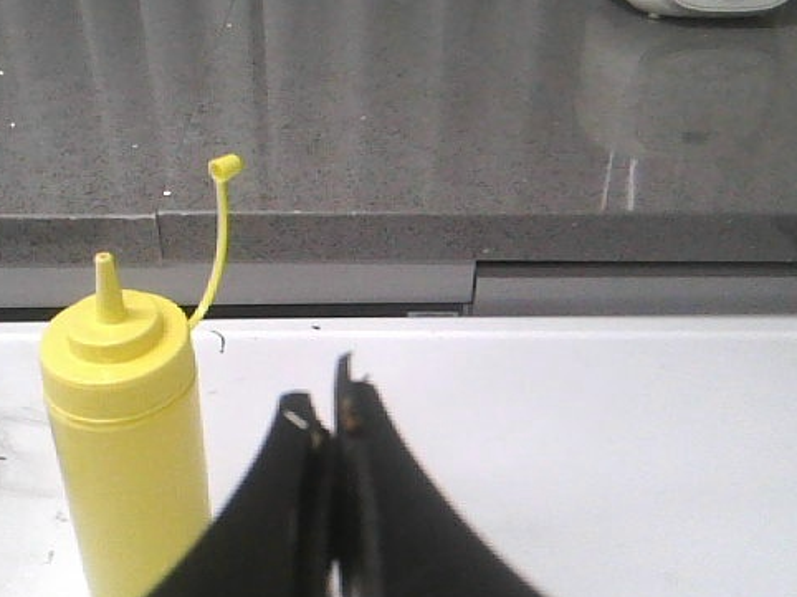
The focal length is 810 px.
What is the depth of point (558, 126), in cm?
69.0
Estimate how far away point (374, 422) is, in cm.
10.0
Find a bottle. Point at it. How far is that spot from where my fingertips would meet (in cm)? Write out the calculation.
Where the fingertips would meet: pixel (336, 452), depth ≈ 11.7 cm
Bottle: pixel (116, 348), depth ≈ 31.7 cm
Forward = object depth − fingertip depth = 31.7 − 11.7 = 20.0 cm
Right of the fingertips ≈ -8.0 cm
Down from the fingertips ≈ 1.4 cm
Straight-line distance = √(forward² + right² + down²) = √(20.0² + (-8.0)² + 1.4²) = 21.6 cm
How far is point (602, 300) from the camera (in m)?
0.614
